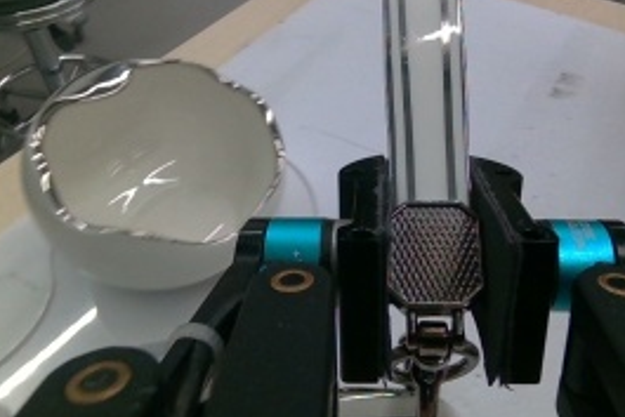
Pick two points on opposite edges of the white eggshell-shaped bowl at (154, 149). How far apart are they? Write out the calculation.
Physical size ≈ 13.4 cm
Opposite edges: (91, 274), (203, 67)
Apparent size = √((203 - 91)² + (274 - 67)²) = 235 px
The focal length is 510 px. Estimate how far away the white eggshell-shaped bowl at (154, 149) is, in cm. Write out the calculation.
Depth = focal length · physical size / apparent size = 510 · 13.4 / 235 = 29.1 cm
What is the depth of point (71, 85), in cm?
25.9
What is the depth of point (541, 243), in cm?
7.4
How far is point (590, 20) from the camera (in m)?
0.608
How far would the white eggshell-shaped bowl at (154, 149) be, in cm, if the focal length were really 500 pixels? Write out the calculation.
Depth = focal length · physical size / apparent size = 500 · 13.4 / 235 = 28.5 cm
